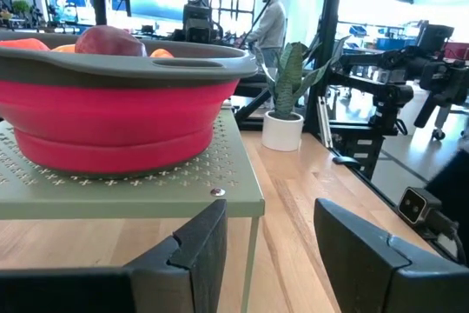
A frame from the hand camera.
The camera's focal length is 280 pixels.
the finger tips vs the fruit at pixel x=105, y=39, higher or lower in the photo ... Lower
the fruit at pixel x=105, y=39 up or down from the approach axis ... Up
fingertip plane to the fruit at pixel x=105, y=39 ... 107 mm
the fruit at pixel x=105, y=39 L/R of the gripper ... Left
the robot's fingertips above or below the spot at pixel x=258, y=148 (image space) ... Below
